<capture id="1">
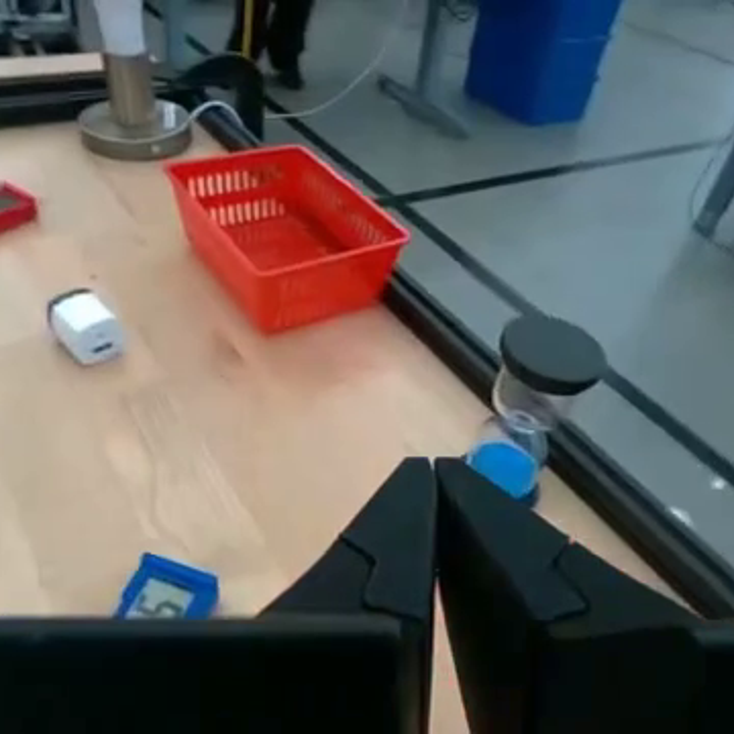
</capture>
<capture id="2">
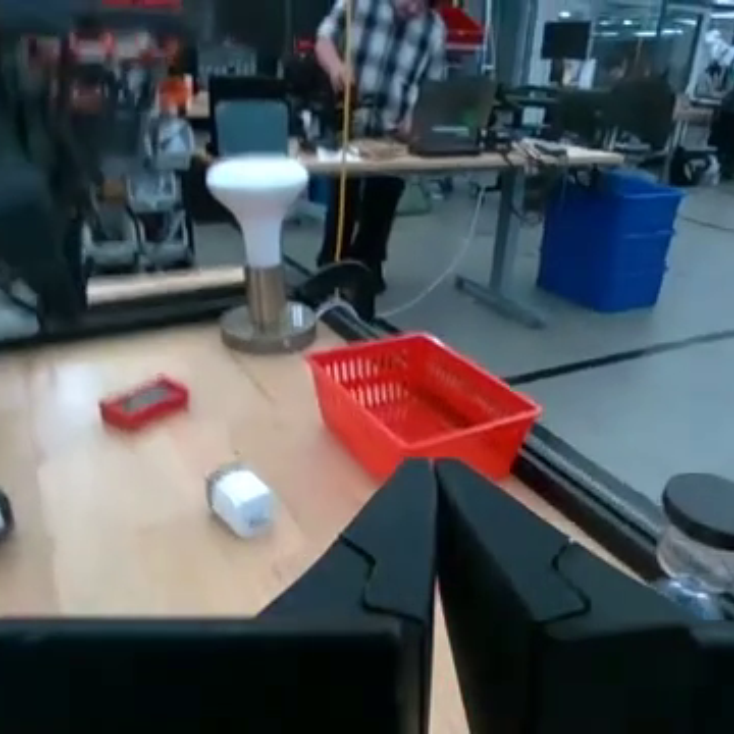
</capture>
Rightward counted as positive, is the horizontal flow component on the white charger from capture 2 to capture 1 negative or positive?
negative
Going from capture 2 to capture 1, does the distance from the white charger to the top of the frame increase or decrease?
decrease
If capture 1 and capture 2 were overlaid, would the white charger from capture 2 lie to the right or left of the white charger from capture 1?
right
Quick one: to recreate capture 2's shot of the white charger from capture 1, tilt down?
no
